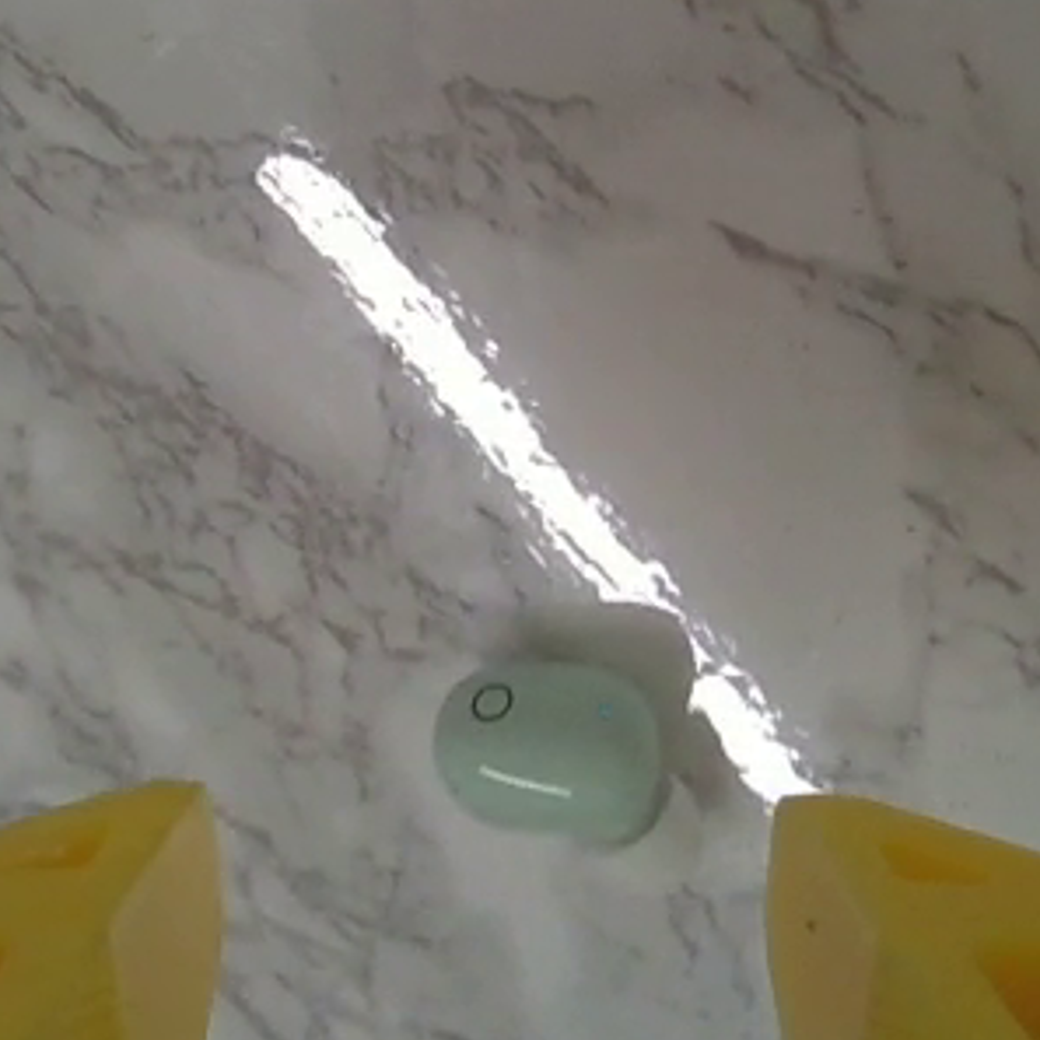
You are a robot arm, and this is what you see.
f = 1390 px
Set the gripper width for the mint green earbud: how wide is it?

About 0.8 inches

